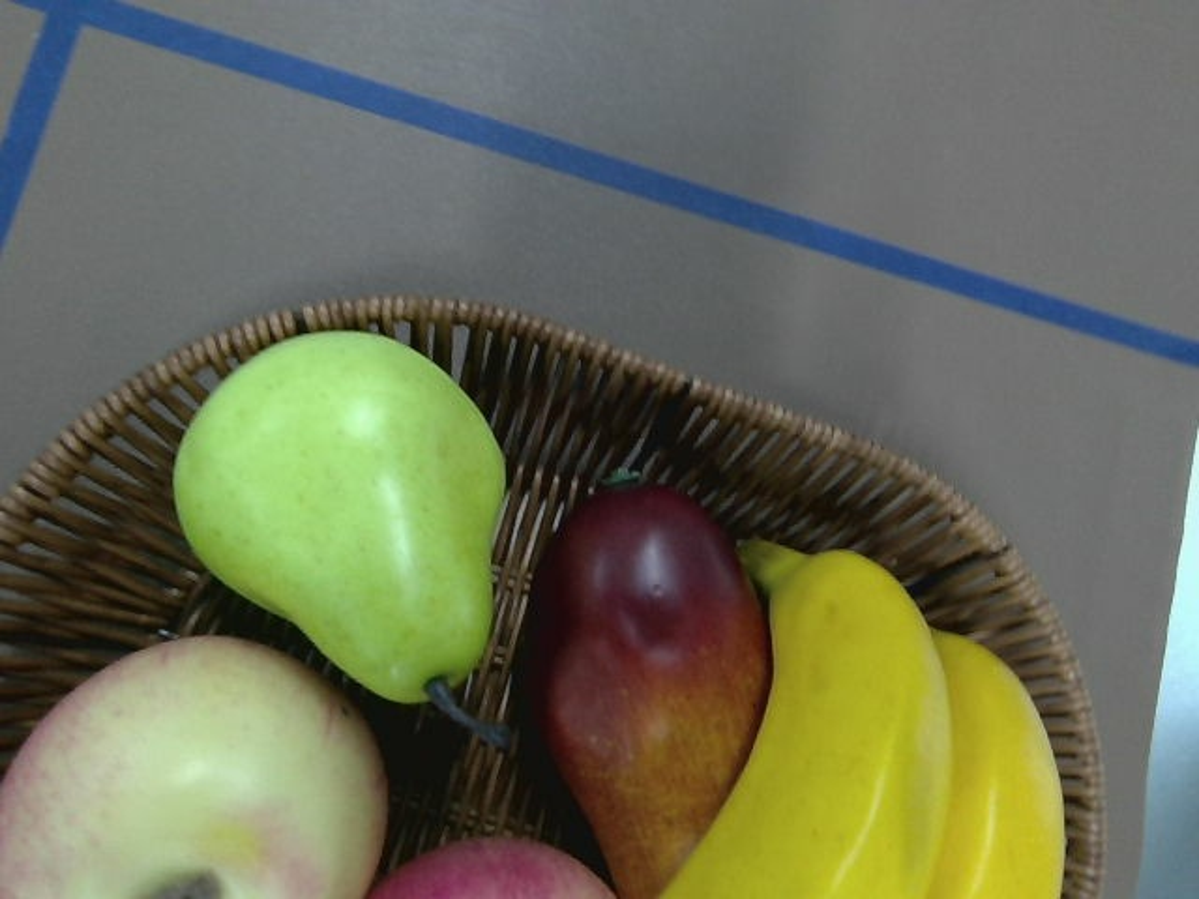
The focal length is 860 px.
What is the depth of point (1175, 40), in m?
0.330
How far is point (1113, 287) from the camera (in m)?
0.318
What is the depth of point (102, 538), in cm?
21.7
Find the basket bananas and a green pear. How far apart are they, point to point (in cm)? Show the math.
Basket bananas: at (855, 750), depth ≈ 17.7 cm
Green pear: at (338, 506), depth ≈ 18.6 cm
Gap in the image plane ≈ 11.9 cm
Depth gap = 18.6 - 17.7 = 0.9 cm
Total distance = √(gap in the image plane² + depth gap²) = √(11.9² + 0.9²) = 11.9 cm
